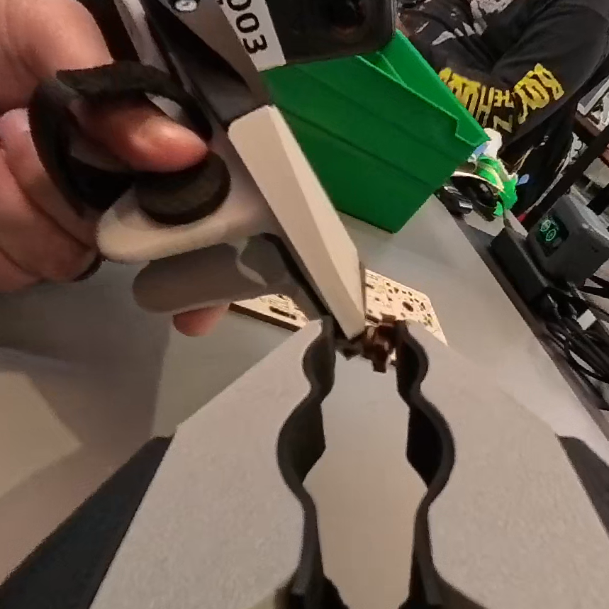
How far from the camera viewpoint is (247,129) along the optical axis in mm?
159

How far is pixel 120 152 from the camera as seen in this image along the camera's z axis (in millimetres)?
168

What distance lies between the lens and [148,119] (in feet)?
0.542

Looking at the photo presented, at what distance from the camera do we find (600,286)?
2966 mm

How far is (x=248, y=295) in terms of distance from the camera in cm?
18.1

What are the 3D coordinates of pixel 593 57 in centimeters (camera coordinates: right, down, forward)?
(59.5, -48.9, 117.1)

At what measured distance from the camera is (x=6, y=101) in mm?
198

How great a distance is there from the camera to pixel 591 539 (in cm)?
6.9

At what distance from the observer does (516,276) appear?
55.0 cm

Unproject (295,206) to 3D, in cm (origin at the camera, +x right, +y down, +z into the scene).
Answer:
(-0.1, -2.3, 15.2)

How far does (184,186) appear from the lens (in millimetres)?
165
